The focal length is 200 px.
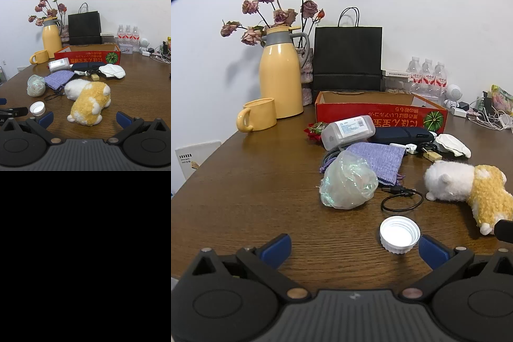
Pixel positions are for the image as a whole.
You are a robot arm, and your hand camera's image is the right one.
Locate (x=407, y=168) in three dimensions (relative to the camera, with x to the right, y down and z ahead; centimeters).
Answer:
(11.0, -0.5, 31.8)

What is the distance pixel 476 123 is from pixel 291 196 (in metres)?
0.743

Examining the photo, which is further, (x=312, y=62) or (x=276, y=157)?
(x=312, y=62)

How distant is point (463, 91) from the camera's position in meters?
0.776

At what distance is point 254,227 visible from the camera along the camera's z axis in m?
0.211

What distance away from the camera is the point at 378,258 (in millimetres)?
174

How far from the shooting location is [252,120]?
49.7 cm

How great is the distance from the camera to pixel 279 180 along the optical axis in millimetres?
294

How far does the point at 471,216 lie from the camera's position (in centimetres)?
21.4

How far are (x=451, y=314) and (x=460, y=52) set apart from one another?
1030 mm

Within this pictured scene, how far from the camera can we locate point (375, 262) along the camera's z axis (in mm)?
170

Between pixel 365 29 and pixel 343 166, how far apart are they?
653 millimetres

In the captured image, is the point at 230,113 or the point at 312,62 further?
the point at 230,113

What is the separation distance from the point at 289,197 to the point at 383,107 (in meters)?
0.297

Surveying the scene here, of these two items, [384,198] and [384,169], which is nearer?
[384,198]

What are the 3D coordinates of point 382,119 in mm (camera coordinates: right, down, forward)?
(94, -123, 441)

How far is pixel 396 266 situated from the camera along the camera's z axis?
16.3 cm
